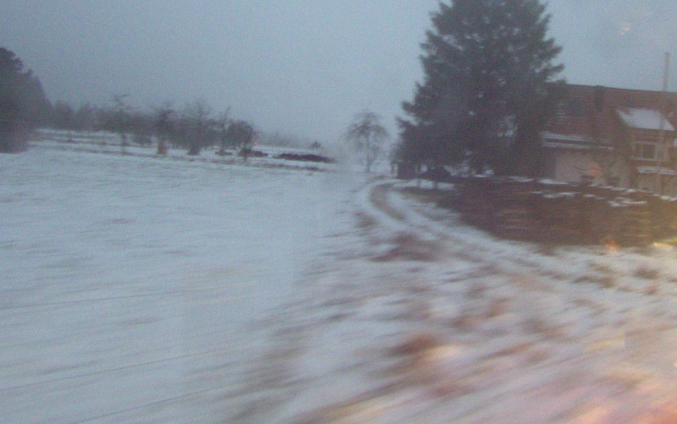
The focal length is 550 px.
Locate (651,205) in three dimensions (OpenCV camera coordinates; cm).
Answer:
(1148, -23, 1932)

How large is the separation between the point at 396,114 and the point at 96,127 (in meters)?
39.4

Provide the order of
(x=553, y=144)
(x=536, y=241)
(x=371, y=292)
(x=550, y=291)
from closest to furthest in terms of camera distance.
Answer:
(x=371, y=292)
(x=550, y=291)
(x=536, y=241)
(x=553, y=144)

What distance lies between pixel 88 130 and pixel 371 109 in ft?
103

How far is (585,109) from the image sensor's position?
38437 mm

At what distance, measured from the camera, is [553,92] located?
3432 centimetres

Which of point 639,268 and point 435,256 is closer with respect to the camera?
point 435,256

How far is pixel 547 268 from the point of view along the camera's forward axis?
11992 millimetres

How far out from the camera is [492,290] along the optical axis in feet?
30.1

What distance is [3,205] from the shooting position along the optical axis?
15397 mm

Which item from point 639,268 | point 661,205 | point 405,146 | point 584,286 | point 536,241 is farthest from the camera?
point 405,146

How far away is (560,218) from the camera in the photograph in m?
17.0

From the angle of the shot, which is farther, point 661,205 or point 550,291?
point 661,205

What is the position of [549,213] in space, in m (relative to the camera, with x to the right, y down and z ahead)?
(6.75, 0.04, 17.03)

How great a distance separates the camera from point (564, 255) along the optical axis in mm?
14031

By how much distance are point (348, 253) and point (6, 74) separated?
66.6 m

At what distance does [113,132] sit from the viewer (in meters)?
61.3

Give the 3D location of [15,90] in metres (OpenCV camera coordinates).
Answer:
(-37.25, -13.58, 65.70)

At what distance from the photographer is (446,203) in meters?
25.6

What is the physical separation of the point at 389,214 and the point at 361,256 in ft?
29.6

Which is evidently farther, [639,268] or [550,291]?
[639,268]

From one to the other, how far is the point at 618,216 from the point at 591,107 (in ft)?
80.2

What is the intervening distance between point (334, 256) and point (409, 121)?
88.2 feet
